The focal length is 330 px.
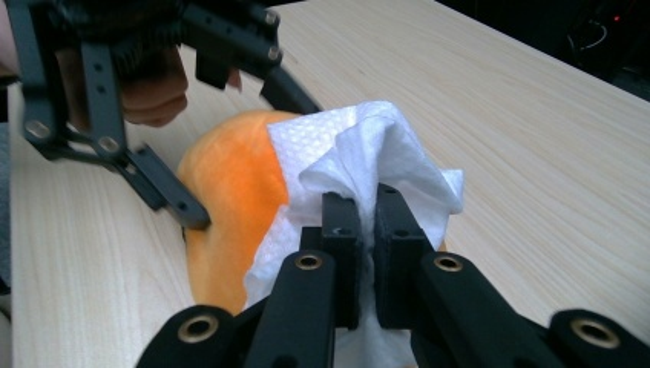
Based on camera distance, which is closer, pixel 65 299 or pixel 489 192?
pixel 65 299

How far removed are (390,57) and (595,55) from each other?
1605 mm

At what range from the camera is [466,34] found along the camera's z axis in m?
0.481

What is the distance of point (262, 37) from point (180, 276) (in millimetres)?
153

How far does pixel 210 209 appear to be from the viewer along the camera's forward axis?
12.6 cm

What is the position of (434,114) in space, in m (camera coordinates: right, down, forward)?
(0.113, -0.072, 0.343)

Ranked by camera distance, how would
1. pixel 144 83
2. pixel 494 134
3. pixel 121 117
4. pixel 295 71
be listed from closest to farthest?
pixel 121 117
pixel 144 83
pixel 494 134
pixel 295 71

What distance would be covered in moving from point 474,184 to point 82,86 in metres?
0.271

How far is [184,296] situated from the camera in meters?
0.202

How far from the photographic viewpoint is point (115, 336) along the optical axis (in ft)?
0.609

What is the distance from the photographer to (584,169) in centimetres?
29.6

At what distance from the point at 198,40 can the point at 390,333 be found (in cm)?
15.5

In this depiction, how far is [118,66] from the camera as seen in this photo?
0.148 meters

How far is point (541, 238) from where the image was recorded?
24.3 cm

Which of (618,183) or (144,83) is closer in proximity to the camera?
(144,83)

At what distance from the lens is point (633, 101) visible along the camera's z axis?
377 mm

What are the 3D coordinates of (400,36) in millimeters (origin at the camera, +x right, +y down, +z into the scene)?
(107, -208, 468)

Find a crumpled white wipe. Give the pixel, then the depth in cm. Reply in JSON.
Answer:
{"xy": [361, 167], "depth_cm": 9.1}

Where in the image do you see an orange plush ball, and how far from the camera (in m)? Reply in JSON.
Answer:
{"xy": [230, 200], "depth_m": 0.118}
